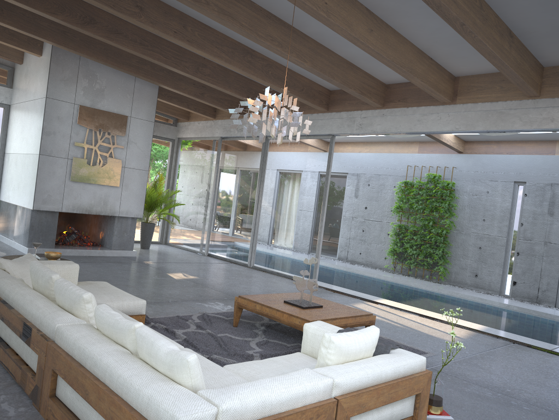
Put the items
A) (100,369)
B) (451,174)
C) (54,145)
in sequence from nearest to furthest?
1. (100,369)
2. (54,145)
3. (451,174)

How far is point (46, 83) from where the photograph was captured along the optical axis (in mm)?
8228

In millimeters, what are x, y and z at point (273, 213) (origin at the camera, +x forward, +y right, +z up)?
(9726, -126, -71)

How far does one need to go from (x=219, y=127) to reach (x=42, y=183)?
4.12 metres

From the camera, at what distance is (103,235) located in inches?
380

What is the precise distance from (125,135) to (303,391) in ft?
25.5

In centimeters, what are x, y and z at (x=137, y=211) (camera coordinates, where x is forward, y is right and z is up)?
(952, -279, -3)

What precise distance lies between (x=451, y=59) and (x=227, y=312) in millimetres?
4371

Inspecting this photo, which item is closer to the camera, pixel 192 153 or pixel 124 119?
pixel 124 119

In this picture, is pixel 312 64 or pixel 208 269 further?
pixel 208 269

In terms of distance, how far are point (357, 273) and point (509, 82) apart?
6.48 metres

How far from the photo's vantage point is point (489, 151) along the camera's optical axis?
1094cm

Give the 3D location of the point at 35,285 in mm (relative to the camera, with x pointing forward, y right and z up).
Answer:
(3698, -1862, -573)

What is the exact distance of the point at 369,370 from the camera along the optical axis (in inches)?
109

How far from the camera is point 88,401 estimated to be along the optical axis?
2.37 metres

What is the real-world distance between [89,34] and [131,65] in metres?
1.64

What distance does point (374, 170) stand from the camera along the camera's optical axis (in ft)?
42.8

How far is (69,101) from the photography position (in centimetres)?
844

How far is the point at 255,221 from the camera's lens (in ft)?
33.1

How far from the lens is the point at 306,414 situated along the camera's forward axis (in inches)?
92.1

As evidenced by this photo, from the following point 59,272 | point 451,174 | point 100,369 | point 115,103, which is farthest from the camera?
point 451,174

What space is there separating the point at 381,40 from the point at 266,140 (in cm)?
463

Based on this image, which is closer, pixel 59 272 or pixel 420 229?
pixel 59 272
